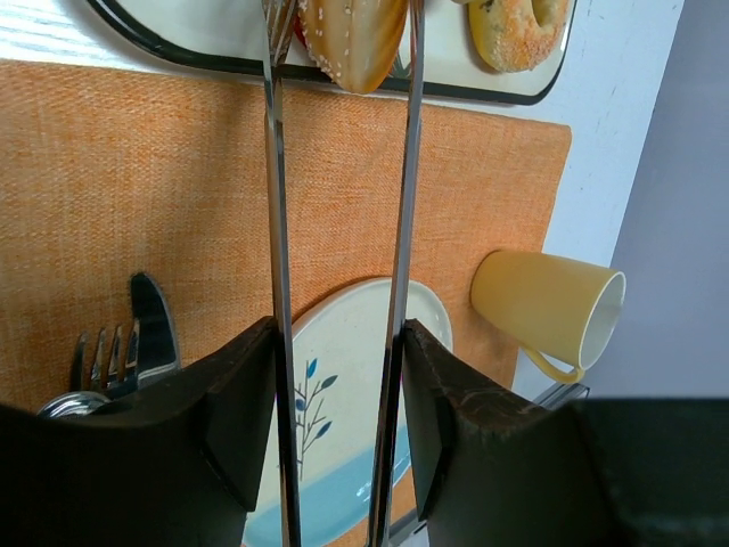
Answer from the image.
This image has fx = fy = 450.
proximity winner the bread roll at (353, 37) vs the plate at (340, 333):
The bread roll
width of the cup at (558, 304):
121 millimetres
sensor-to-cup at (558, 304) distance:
329 millimetres
